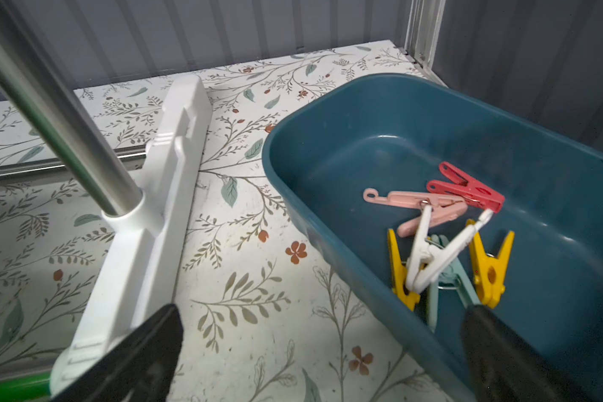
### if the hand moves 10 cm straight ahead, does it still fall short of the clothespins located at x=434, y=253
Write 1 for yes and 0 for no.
0

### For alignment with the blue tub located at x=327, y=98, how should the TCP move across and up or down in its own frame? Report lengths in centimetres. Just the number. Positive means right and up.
(-0.1, 2.3)

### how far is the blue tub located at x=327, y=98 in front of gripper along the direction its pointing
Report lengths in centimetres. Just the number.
17.4

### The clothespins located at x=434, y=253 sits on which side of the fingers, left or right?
right

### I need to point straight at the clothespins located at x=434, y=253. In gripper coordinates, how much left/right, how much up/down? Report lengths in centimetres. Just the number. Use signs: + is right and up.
(6.7, -4.1)

